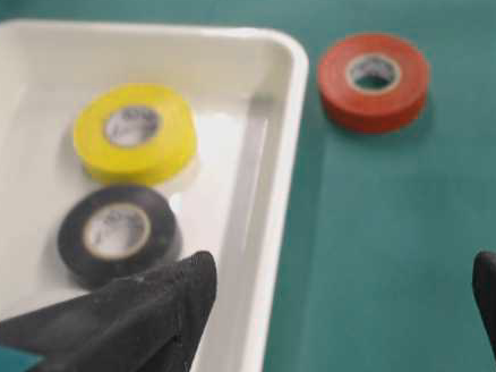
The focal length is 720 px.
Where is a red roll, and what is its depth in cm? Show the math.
Position in the image: (374, 73)
Edge pixels: (318, 83), (427, 83)
Span in the image = 427 - 318 = 109 px
Actual span ≈ 7.2 cm
Depth = focal length · actual span / span in the image = 720 · 7.2 / 109 = 47.6 cm
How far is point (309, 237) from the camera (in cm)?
43.7
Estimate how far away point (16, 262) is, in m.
0.428
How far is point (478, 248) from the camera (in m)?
0.430
